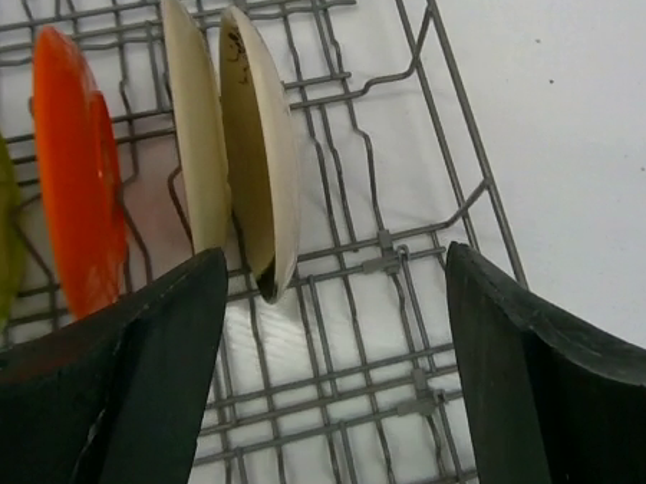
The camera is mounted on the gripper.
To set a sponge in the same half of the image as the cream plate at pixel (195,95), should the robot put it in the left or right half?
left
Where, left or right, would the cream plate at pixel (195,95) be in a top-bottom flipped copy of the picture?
left
